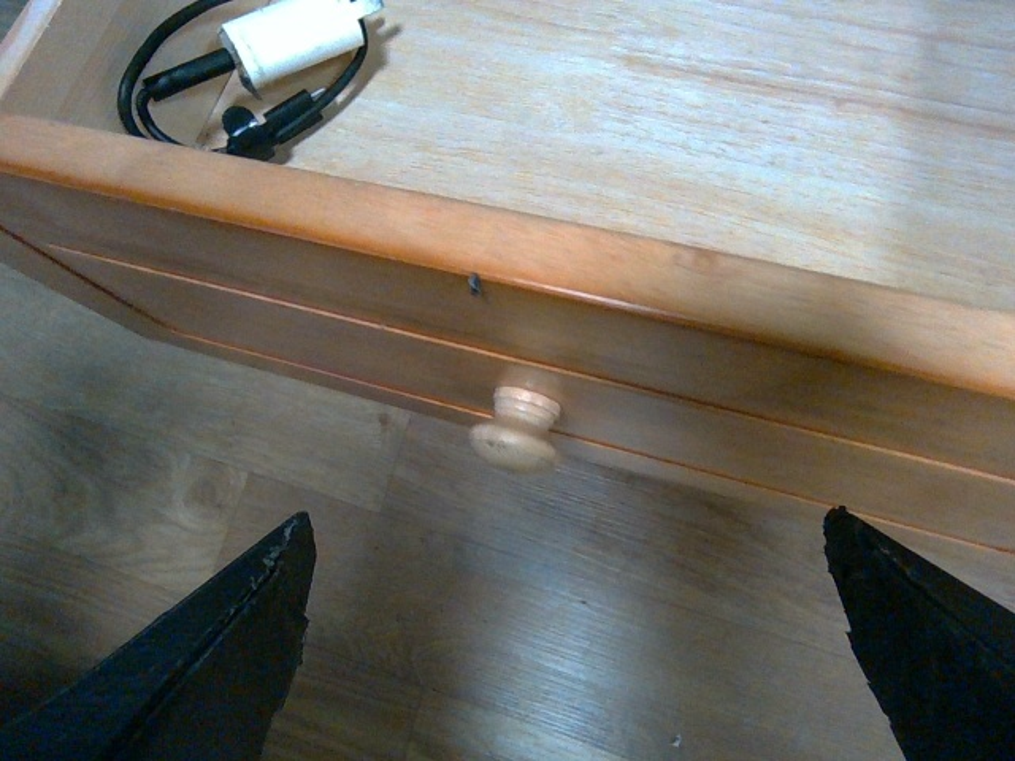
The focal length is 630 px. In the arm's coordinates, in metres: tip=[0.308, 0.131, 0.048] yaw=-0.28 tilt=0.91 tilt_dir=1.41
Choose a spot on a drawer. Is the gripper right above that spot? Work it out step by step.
Drawer: pixel (665, 278)
Going straight down, the gripper lands at: (589, 612)
Gap right in the image ~ 0.018 m
Gap up in the image ~ 0.036 m
Image right, in the arm's axes = (cos(yaw), sin(yaw)) = (cos(-0.28), sin(-0.28)) = (0.961, -0.276)
Image up, in the arm's axes = (-sin(yaw), cos(yaw)) = (0.276, 0.961)
Move = gap right * image right + gap up * image up = 0.018 * (0.961, -0.276) + 0.036 * (0.276, 0.961) = (0.027, 0.030) m
Goal = tip + move = (0.308, 0.131) + (0.027, 0.030) = (0.335, 0.161) m
Length of the move = sqrt(0.027**2 + 0.030**2) = 0.040 m
Lined up (within 0.02 m)? 0.040 >= 0.02, so no
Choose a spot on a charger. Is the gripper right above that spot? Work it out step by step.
Charger: pixel (300, 42)
Going straight down, the gripper lands at: (589, 612)
Gap right in the image ~ -0.096 m
Gap up in the image ~ 0.184 m
Image right, in the arm's axes = (cos(yaw), sin(yaw)) = (cos(-0.28), sin(-0.28)) = (0.961, -0.276)
Image up, in the arm's axes = (-sin(yaw), cos(yaw)) = (0.276, 0.961)
Move = gap right * image right + gap up * image up = -0.096 * (0.961, -0.276) + 0.184 * (0.276, 0.961) = (-0.041, 0.203) m
Goal = tip + move = (0.308, 0.131) + (-0.041, 0.203) = (0.267, 0.334) m
Length of the move = sqrt((-0.041)**2 + 0.203**2) = 0.207 m
Lined up (within 0.02 m)? 0.207 >= 0.02, so no
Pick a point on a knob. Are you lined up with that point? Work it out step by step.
Knob: pixel (516, 430)
Going straight down, the gripper lands at: (589, 612)
Gap right in the image ~ -0.013 m
Gap up in the image ~ 0.032 m
Image right, in the arm's axes = (cos(yaw), sin(yaw)) = (cos(-0.28), sin(-0.28)) = (0.961, -0.276)
Image up, in the arm's axes = (-sin(yaw), cos(yaw)) = (0.276, 0.961)
Move = gap right * image right + gap up * image up = -0.013 * (0.961, -0.276) + 0.032 * (0.276, 0.961) = (-0.004, 0.034) m
Goal = tip + move = (0.308, 0.131) + (-0.004, 0.034) = (0.304, 0.165) m
Length of the move = sqrt((-0.004)**2 + 0.034**2) = 0.034 m
Lined up (within 0.02 m)? 0.034 >= 0.02, so no
